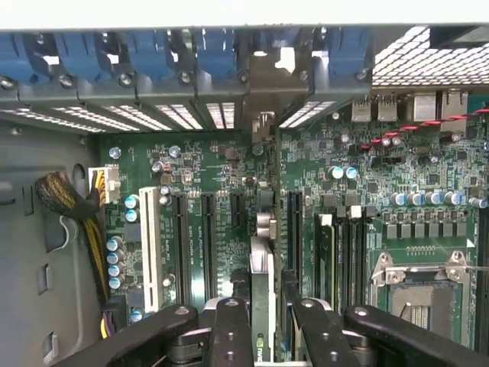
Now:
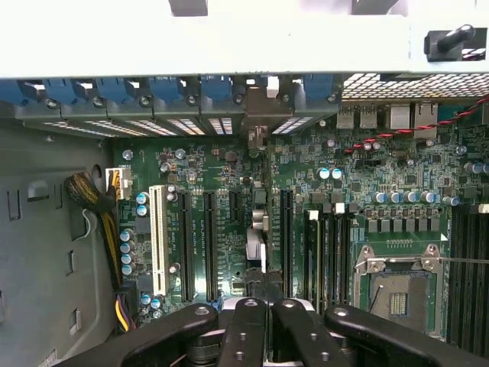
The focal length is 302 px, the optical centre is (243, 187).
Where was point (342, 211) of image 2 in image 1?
[359, 215]
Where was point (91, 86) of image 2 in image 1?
[57, 60]
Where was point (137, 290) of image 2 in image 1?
[127, 306]
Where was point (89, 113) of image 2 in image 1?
[55, 95]
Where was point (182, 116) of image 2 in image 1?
[174, 100]
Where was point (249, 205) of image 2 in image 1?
[253, 209]
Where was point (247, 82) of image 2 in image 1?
[255, 54]
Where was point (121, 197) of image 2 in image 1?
[107, 201]
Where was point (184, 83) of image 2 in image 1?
[175, 56]
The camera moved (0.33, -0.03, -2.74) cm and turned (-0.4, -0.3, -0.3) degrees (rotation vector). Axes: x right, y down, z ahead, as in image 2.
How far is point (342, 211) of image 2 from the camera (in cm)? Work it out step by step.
Same point in image 1: (359, 215)
Lens distortion: small
Without the rotation = (359, 215) rotated by (0.4, 0.3, 0.3) degrees = (361, 214)
Shift in x = 361 - 342 = 19 px
Pixels from centre = 361 - 243 = 118 px
Depth = (focal length * move right - pixels from centre * move ahead) / shift = (302 * 0.33 - 118 * (-2.74)) / 19 = (99.66 - (-323.32)) / 19 = 422.98 / 19 = 22.3 cm
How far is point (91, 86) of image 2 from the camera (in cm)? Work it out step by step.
Same point in image 1: (57, 60)
Lens distortion: small
Without the rotation = (57, 60) rotated by (0.4, 0.3, 0.3) degrees = (59, 57)
Shift in x = 59 - 91 = -32 px
Pixels from centre = 59 - 243 = -184 px
Depth = (focal length * move right - pixels from centre * move ahead) / shift = (302 * 0.33 - (-184) * (-2.74)) / (-32) = (99.66 - 504.16) / (-32) = -404.5 / (-32) = 12.6 cm
